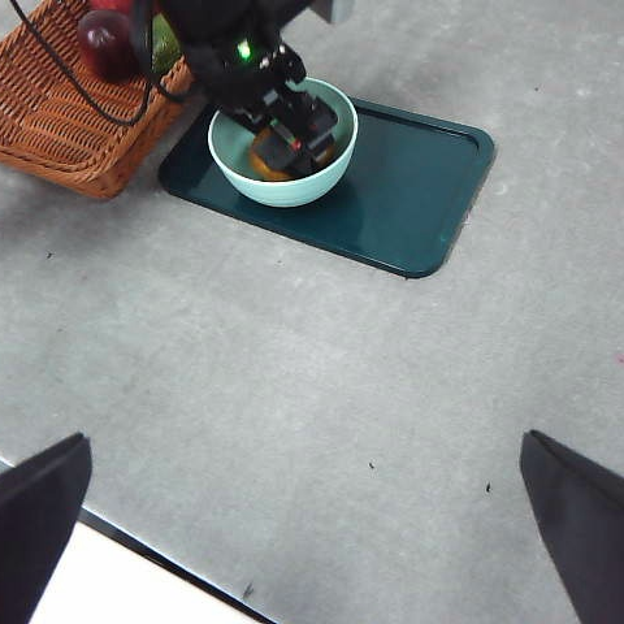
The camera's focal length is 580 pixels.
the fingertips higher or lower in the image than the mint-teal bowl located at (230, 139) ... lower
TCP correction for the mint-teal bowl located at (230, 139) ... 62 mm left and 28 mm up
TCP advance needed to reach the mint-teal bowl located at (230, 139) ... 397 mm
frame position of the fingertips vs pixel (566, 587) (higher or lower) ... higher
